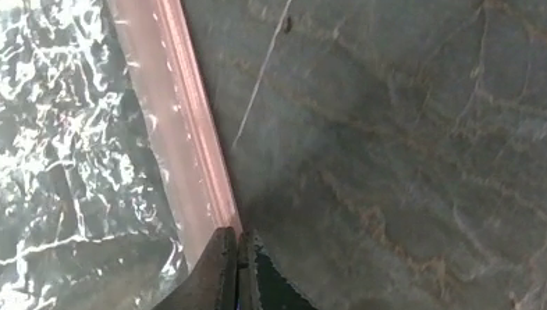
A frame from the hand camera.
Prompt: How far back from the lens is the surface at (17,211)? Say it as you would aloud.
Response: fifteen centimetres

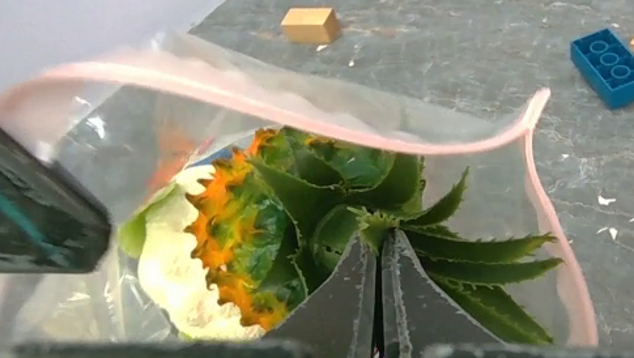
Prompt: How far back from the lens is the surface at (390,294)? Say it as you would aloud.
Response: ten centimetres

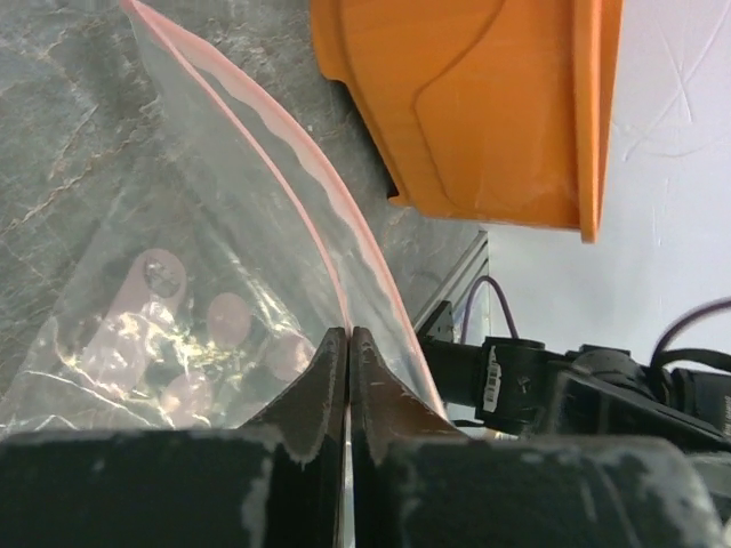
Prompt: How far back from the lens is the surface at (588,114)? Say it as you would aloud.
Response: twenty-seven centimetres

